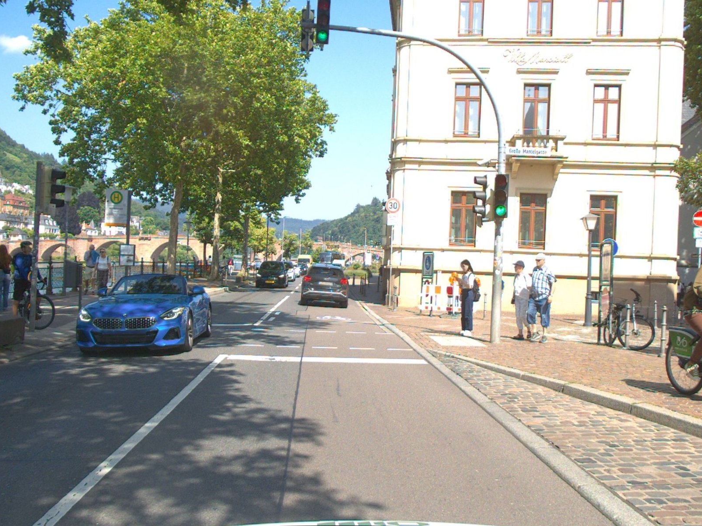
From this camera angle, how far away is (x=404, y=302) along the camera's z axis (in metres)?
28.4

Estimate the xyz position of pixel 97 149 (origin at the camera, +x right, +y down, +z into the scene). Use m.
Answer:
(-11.93, -5.10, 33.10)

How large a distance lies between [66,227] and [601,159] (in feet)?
66.1

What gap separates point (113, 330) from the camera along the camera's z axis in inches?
454

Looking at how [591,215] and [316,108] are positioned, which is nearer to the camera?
[591,215]

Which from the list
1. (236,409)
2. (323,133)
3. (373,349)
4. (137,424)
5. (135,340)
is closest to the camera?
(137,424)

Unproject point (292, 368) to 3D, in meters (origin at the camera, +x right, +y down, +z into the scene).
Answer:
(-0.85, 1.47, 10.34)

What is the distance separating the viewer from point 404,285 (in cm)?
2844

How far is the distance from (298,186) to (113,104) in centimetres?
2088

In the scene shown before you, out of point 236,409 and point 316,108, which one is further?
point 316,108

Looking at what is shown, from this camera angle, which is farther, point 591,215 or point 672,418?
point 591,215

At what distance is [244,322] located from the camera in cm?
1824

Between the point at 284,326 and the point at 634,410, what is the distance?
10857 millimetres

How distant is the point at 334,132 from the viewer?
32.0 meters

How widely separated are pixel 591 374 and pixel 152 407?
218 inches

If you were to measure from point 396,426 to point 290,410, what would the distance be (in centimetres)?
125

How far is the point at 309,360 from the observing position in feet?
37.2

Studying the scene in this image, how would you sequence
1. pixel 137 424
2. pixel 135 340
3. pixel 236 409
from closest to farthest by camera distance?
pixel 137 424, pixel 236 409, pixel 135 340

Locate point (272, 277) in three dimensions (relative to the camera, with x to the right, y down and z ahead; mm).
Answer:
(-4673, 811, 41970)

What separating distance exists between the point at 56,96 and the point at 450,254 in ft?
62.4

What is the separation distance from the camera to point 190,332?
12068mm

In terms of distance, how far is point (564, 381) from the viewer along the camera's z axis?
347 inches

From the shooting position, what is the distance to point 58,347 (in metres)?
13.0
